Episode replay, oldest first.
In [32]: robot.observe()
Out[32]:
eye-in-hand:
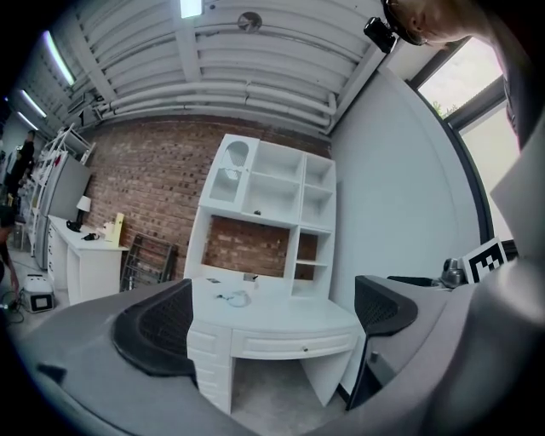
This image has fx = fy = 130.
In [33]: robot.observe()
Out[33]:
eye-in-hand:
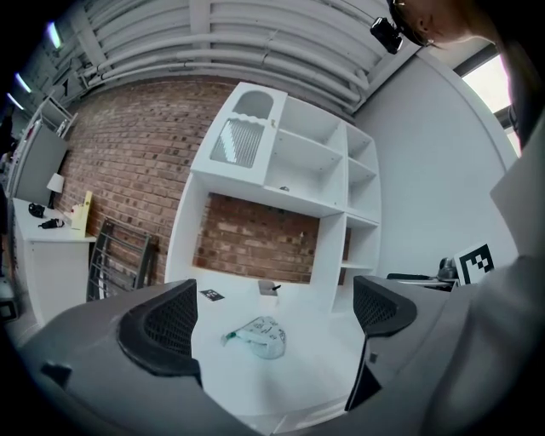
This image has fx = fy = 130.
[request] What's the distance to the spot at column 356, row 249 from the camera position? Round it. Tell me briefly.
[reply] It's 75 centimeters away.
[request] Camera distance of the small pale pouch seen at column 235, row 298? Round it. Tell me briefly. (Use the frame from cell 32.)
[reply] Depth: 54 centimeters.
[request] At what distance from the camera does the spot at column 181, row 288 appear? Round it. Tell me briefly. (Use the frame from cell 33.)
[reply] Approximately 8 centimeters.
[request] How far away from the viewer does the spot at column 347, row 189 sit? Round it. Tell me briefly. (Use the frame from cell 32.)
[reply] About 114 centimeters from the camera.
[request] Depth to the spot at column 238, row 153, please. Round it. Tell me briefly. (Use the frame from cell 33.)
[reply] About 49 centimeters.
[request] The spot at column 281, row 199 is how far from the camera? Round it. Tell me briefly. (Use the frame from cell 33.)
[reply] About 60 centimeters.
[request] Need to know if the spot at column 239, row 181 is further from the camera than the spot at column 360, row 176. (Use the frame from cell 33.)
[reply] no
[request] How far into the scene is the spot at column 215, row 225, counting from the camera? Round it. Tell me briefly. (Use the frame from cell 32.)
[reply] Its depth is about 108 centimeters.
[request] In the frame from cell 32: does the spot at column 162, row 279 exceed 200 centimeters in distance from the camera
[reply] no
